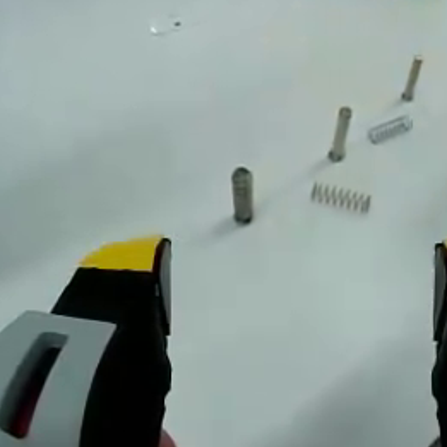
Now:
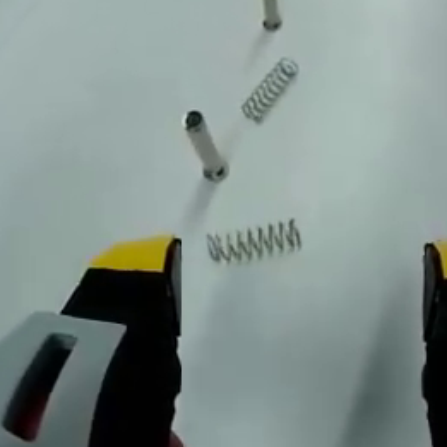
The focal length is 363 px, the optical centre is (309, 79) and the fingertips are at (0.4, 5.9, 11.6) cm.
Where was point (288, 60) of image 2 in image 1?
[407, 119]
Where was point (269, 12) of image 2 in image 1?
[408, 89]
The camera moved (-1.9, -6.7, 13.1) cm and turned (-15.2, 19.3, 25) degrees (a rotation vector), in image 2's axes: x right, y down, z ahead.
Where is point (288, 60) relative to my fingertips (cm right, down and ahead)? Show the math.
Match in image 1: (407, 119)
Lens distortion: small
With the camera's turn undone = (407, 119) rotated by (15.2, -19.3, -25) degrees = (273, 6)
Disparity in y = 6 - 60 = -54 px
Pixels from centre = 6 - 79 = -73 px
Depth = (focal length * move down - pixels from centre * move ahead) / disparity = (363 * (-6.7) - (-73) * 13.1) / (-54) = (-2432.1 - (-956.3)) / (-54) = -1475.8 / (-54) = 27.3 cm
Right of the camera = (x - centre x) * depth / focal length = (288 - 309) * 27.3 / 363 = -1.6 cm
Down from the camera = (y - centre y) * depth / focal length = (60 - 79) * 27.3 / 363 = -1.4 cm
From the fingertips = (right, down, depth) - fingertips = (-1.6, -1.4, 27.3) - (0.4, 5.9, 11.6) = (-2.0, -7.3, 15.7) cm
Would closing now pinch that exact spot? no
